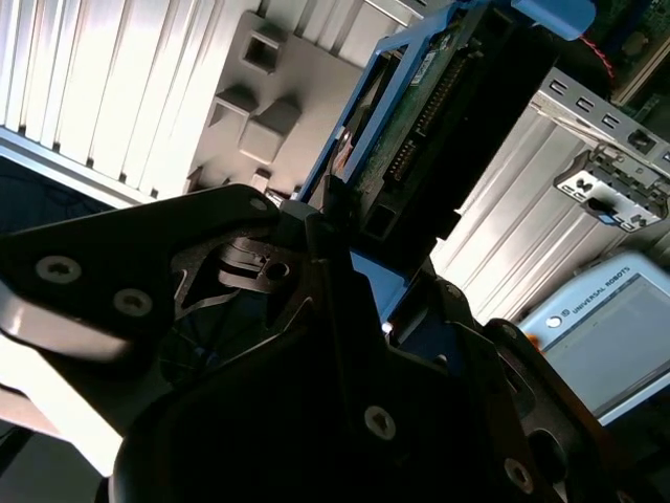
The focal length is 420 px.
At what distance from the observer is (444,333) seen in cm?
10.8

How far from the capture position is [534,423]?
0.336 feet

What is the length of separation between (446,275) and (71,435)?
501mm

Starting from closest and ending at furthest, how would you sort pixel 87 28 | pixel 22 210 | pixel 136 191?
pixel 87 28
pixel 136 191
pixel 22 210

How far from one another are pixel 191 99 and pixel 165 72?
3.5cm

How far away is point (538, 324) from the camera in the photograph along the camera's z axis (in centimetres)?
51.9

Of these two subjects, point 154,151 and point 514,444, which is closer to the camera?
point 514,444

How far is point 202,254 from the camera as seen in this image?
9.5cm

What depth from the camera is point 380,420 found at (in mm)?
68

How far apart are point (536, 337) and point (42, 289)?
564 millimetres

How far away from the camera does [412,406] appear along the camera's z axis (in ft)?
0.259

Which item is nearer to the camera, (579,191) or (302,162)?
(579,191)

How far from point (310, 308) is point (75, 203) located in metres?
1.612

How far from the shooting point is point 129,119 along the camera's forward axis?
1.502 feet

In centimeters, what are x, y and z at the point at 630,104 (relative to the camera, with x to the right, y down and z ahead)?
(29.5, -14.4, 40.6)

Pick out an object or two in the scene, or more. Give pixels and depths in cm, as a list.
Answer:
- disk (440, 105): 11.8 cm

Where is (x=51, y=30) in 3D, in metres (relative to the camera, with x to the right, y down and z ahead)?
(-0.287, -0.223, 0.417)

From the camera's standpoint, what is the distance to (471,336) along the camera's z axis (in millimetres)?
102
